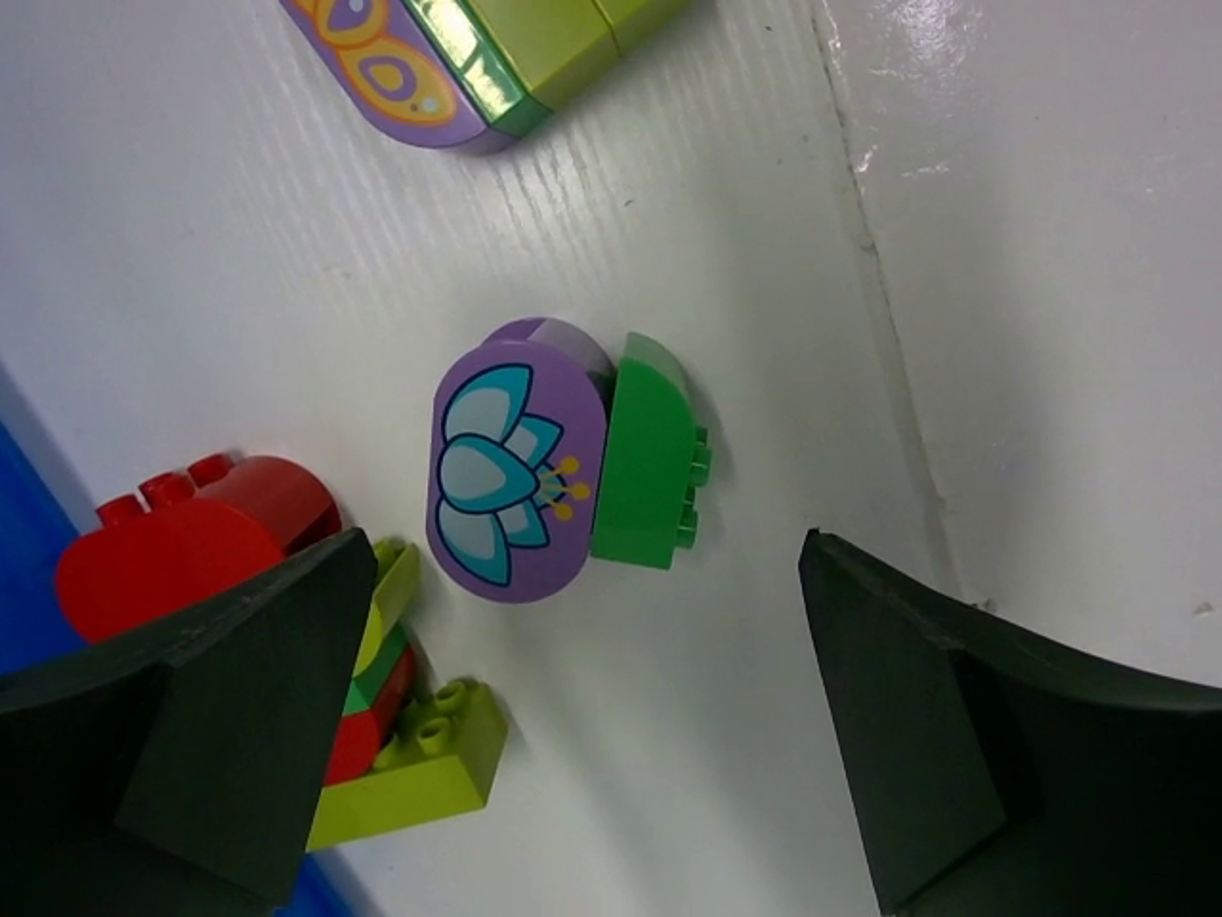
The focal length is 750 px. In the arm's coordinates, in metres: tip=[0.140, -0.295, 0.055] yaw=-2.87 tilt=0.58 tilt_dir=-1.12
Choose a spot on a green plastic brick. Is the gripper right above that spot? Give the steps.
Green plastic brick: pixel (659, 457)
Where the gripper would land: (598, 514)
Gap right in the image ≈ 0.013 m
Gap up in the image ≈ 0.013 m
Image right, in the arm's axes = (cos(yaw), sin(yaw)) = (cos(-2.87), sin(-2.87)) = (-0.963, -0.268)
Image up, in the arm's axes = (-sin(yaw), cos(yaw)) = (0.268, -0.963)
Move = gap right * image right + gap up * image up = 0.013 * (-0.963, -0.268) + 0.013 * (0.268, -0.963) = (-0.009, -0.016) m
Goal = tip + move = (0.140, -0.295) + (-0.009, -0.016) = (0.131, -0.311) m
Length of the move = sqrt((-0.009)^2 + (-0.016)^2) = 0.018 m
Lined up (within 0.02 m)? 0.018 < 0.02, so yes
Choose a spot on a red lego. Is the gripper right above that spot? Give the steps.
Red lego: pixel (222, 520)
Where the gripper would land: (598, 514)
Gap right in the image ≈ -0.090 m
Gap up in the image ≈ -0.003 m
Image right, in the arm's axes = (cos(yaw), sin(yaw)) = (cos(-2.87), sin(-2.87)) = (-0.963, -0.268)
Image up, in the arm's axes = (-sin(yaw), cos(yaw)) = (0.268, -0.963)
Move = gap right * image right + gap up * image up = -0.090 * (-0.963, -0.268) + (-0.003) * (0.268, -0.963) = (0.086, 0.027) m
Goal = tip + move = (0.140, -0.295) + (0.086, 0.027) = (0.226, -0.268) m
Length of the move = sqrt(0.086^2 + 0.027^2) = 0.090 m
Lined up (within 0.02 m)? 0.090 >= 0.02, so no
